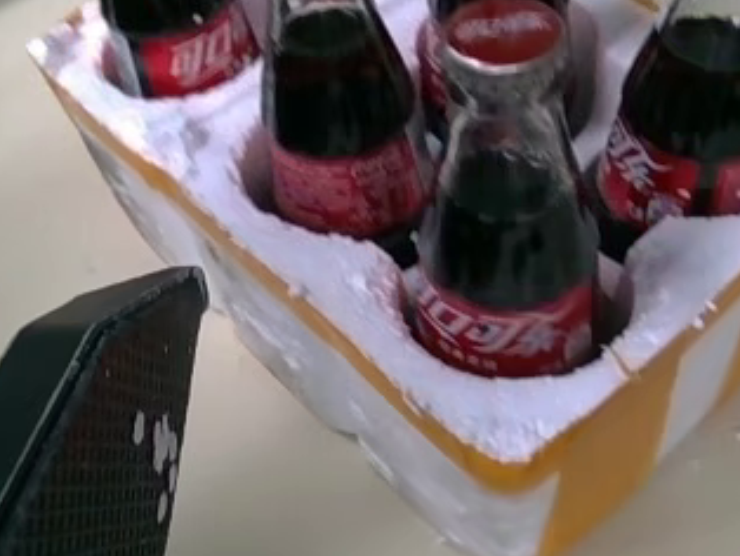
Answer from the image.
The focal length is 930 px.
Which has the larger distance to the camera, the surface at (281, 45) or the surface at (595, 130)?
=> The surface at (595, 130)
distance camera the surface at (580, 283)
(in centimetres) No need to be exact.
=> 24cm
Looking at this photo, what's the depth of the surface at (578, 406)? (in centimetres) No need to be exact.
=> 23cm
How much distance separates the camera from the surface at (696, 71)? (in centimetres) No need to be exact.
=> 25cm
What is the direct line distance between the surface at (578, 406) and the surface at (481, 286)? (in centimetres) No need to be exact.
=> 4cm
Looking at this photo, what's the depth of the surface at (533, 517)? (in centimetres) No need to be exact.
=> 25cm
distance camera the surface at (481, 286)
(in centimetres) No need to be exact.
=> 23cm
